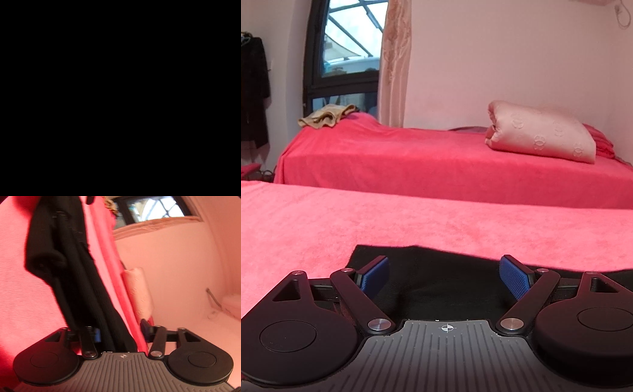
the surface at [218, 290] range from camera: 1.4 meters
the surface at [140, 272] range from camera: 1.0 meters
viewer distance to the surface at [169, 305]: 1.5 meters
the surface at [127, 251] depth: 1.5 meters
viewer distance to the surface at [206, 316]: 1.4 meters
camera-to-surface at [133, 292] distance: 1.0 meters
